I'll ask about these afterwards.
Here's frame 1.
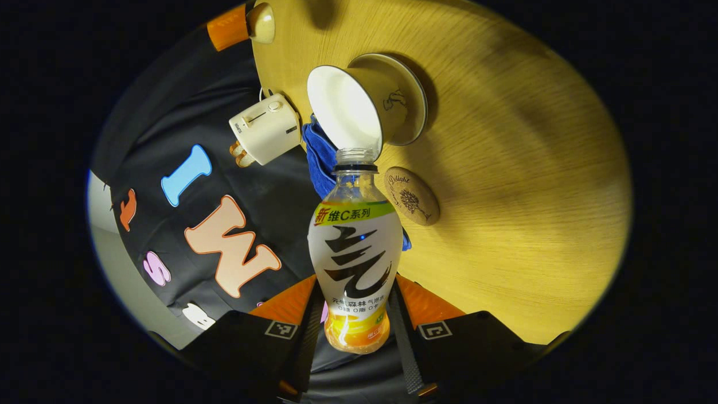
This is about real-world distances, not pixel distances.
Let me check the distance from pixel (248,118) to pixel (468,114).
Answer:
41.4 cm
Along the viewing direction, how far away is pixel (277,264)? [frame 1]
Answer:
61.5 cm
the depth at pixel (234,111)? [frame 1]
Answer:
52.9 cm
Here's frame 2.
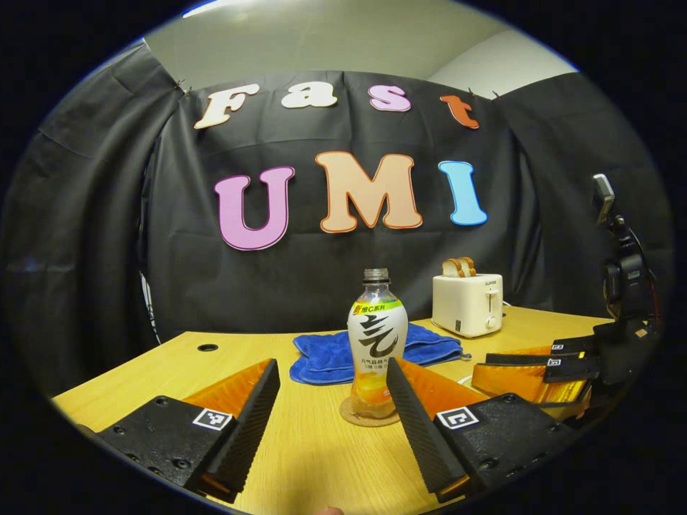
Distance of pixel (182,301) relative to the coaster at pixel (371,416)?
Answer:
73.5 cm
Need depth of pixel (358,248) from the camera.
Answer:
73.4 cm
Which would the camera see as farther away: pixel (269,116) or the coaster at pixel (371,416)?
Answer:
pixel (269,116)
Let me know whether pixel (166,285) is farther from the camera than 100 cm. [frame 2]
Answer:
no
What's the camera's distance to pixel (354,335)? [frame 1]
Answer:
10.7 cm
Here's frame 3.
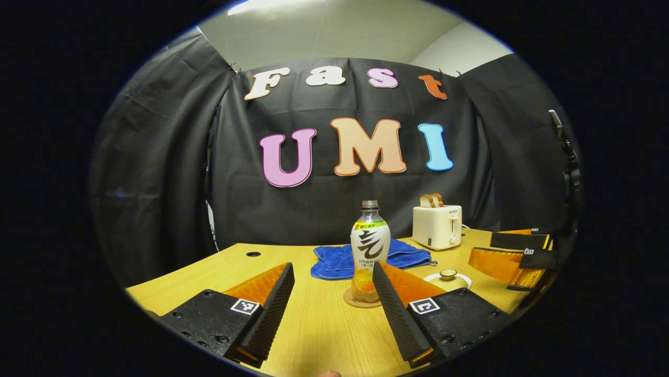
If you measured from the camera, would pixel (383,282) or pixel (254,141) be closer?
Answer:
pixel (383,282)
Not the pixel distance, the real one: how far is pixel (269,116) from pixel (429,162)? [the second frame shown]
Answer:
66.2 cm
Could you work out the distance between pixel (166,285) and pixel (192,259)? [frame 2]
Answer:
15.2 cm
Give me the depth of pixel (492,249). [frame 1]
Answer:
15.2 cm
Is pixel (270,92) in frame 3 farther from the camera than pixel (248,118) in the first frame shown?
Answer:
yes
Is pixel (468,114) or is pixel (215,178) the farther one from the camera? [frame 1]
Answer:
pixel (215,178)
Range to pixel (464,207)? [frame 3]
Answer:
68.9 cm
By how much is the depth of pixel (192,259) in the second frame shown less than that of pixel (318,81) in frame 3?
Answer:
11.8 cm
